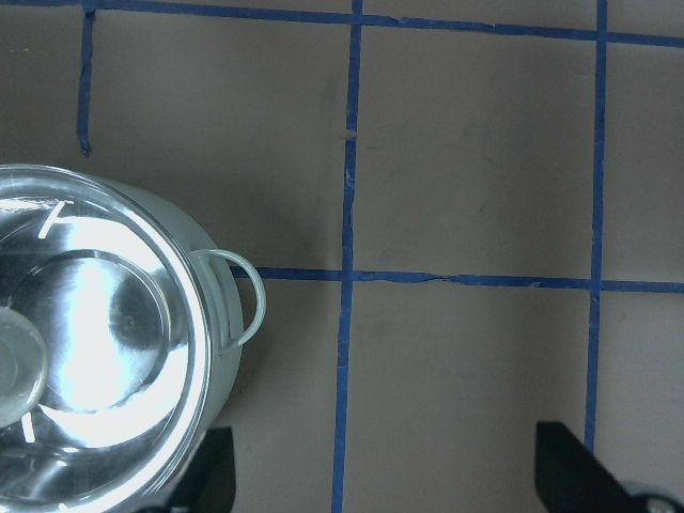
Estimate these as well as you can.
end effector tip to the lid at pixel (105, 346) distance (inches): 12.8
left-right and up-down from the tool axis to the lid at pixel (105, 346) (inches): 8.2 to the left, 1.7 down
